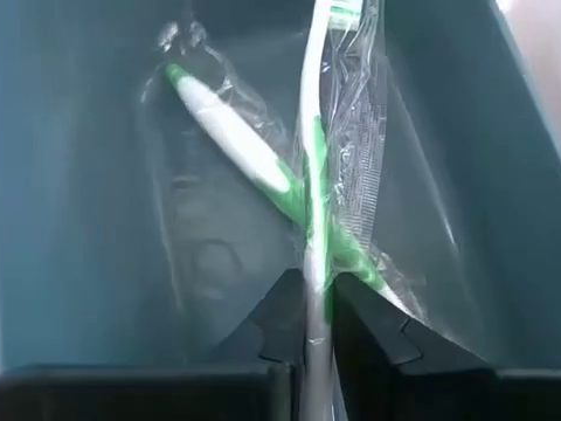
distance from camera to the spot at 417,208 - 0.133 m
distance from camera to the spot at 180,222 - 0.131 m
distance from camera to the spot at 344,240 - 0.125 m
